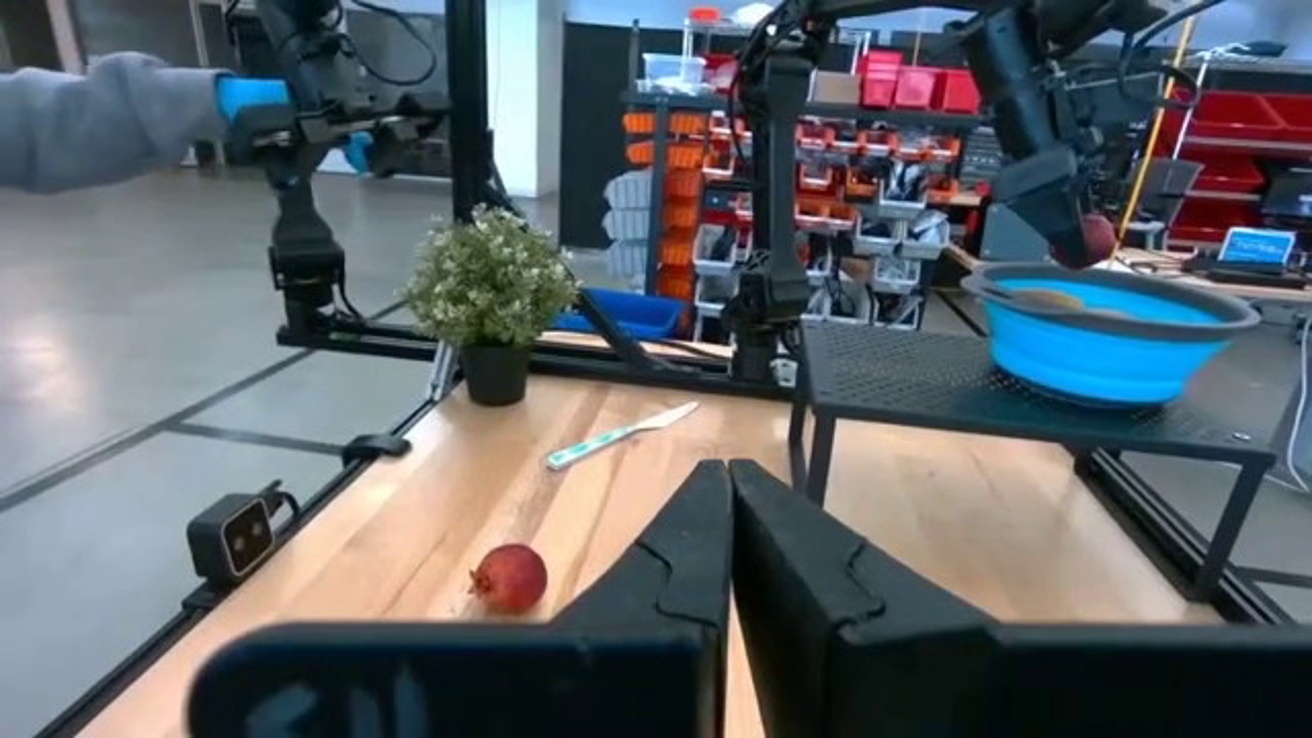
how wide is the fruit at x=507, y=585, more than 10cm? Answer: no
